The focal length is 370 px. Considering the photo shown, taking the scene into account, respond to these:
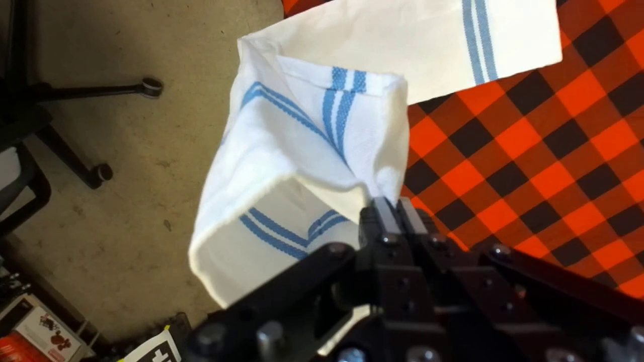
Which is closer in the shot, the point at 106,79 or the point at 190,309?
the point at 106,79

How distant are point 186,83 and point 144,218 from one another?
58.8 cm

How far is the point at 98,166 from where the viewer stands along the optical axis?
1322 millimetres

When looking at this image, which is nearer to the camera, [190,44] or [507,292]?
[507,292]

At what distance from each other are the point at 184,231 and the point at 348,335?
1.496m

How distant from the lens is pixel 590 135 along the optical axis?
44.5 cm

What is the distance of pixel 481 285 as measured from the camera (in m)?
0.097

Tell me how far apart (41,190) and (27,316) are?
848 millimetres

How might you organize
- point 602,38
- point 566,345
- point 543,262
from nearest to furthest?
point 566,345 < point 543,262 < point 602,38

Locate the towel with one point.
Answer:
(282,136)

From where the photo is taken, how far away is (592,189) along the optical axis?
476 mm

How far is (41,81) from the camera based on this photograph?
3.994ft

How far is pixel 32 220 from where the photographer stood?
147.7 centimetres

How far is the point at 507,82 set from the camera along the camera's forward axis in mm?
426

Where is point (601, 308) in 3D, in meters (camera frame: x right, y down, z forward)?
(0.072, 0.033, 0.095)

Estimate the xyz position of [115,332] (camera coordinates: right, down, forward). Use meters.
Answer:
(-0.978, 0.721, 1.755)

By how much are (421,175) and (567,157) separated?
0.585ft

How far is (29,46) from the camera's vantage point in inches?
45.89
